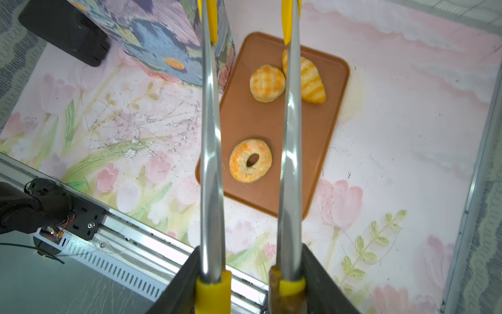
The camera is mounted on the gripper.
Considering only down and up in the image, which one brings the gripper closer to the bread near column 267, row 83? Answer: Up.
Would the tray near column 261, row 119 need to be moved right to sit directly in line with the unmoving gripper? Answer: No.
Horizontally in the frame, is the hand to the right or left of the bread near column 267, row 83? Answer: Left.
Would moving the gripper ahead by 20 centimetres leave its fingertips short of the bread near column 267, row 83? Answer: Yes.
